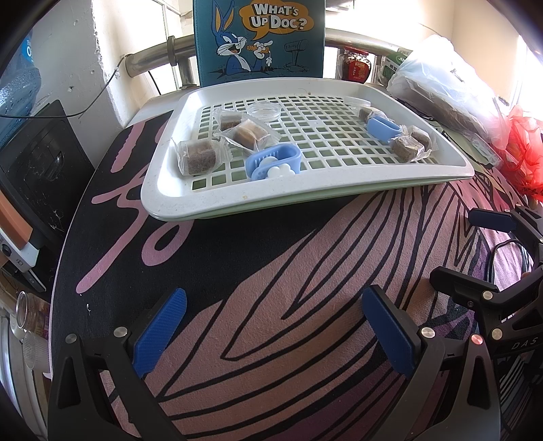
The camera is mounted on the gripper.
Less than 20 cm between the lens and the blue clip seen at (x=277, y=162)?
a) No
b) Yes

b

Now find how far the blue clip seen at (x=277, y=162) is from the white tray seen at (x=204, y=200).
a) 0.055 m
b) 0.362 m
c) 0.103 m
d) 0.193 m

a

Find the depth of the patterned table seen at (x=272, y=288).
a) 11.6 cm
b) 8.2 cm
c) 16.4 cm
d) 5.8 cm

a

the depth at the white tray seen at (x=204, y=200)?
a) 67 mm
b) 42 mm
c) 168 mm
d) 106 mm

d

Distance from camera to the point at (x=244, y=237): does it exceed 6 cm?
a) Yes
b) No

a

